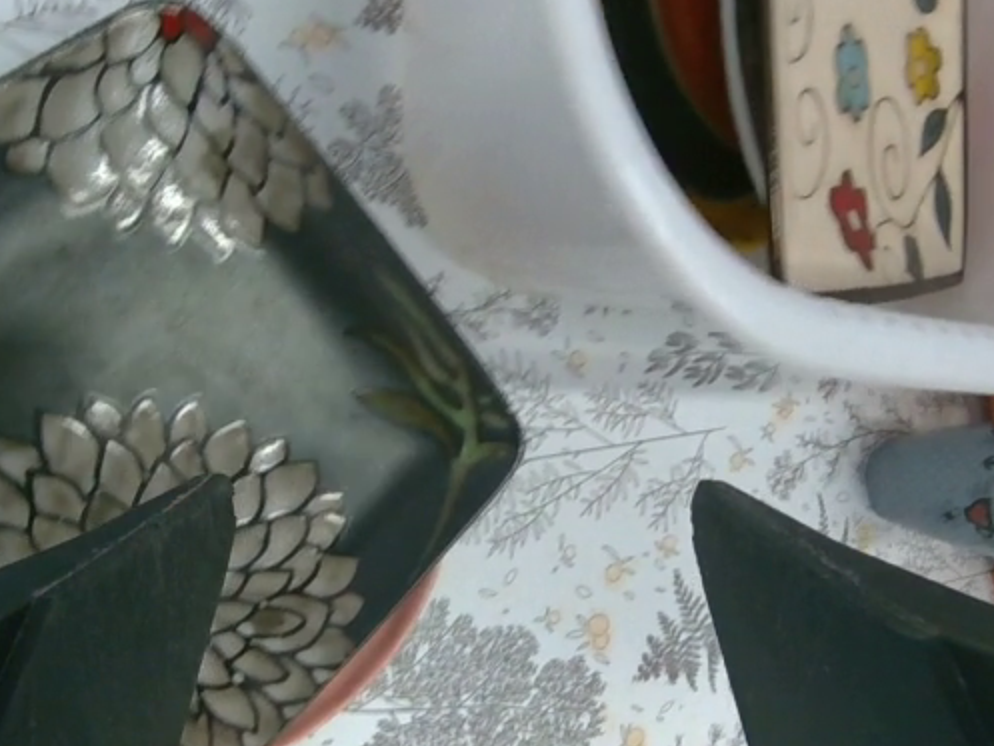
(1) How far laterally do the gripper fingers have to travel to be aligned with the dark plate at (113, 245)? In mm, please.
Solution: 106 mm to the left.
